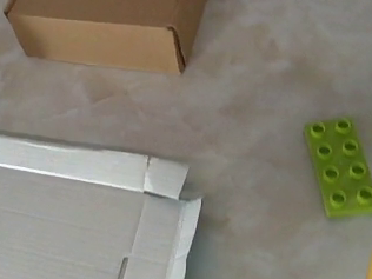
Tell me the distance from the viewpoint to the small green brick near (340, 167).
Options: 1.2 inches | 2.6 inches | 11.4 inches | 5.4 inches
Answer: 11.4 inches
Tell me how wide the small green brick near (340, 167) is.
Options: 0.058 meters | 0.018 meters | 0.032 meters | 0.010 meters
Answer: 0.032 meters
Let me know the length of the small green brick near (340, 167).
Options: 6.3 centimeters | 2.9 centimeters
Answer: 6.3 centimeters
